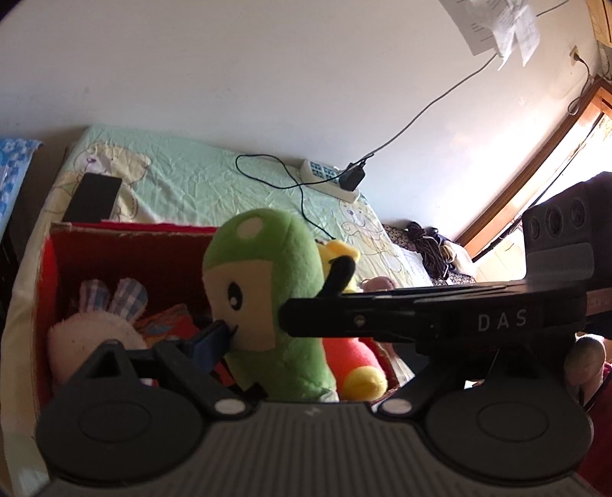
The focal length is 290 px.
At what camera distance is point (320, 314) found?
11.8 centimetres

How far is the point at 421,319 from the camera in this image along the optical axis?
8.9 cm

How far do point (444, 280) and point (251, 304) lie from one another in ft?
3.603

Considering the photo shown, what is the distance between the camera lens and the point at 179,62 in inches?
16.63

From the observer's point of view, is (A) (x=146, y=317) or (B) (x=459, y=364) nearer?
(B) (x=459, y=364)

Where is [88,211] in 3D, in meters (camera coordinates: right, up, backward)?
(-0.316, 0.058, -0.298)

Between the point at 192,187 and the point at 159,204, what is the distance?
3.37 inches

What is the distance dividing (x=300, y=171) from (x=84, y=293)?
2.030ft

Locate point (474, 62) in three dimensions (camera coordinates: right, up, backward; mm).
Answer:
(487, 585, -620)

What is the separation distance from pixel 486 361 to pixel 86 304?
0.263 meters

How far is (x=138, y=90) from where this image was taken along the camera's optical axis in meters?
0.426

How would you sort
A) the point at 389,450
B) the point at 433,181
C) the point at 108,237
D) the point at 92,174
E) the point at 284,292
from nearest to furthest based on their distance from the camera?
the point at 389,450 < the point at 284,292 < the point at 108,237 < the point at 92,174 < the point at 433,181

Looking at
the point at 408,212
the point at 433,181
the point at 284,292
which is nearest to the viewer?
the point at 284,292

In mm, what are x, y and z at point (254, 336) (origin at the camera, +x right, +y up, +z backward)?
(-28, -38, -126)

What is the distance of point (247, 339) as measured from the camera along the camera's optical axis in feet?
0.417

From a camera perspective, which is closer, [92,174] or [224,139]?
[92,174]

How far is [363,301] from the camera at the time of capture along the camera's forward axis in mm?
111

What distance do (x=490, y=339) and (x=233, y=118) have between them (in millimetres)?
645

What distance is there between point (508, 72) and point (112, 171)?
1178 mm

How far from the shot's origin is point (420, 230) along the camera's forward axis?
44.86 inches

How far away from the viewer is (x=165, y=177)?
44.7 centimetres

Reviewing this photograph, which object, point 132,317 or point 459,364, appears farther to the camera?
point 132,317

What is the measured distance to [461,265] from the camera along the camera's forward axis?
125.9 cm
